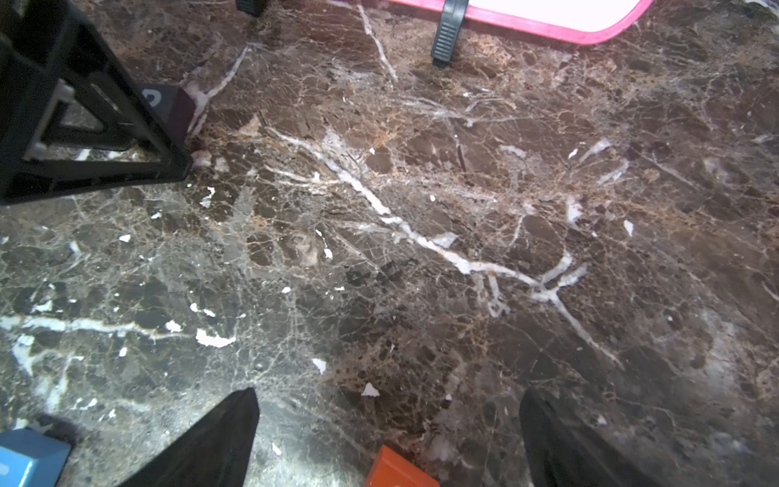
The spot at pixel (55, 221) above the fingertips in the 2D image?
yes
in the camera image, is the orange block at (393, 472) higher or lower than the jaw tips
lower
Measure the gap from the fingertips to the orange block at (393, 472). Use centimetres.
4.3
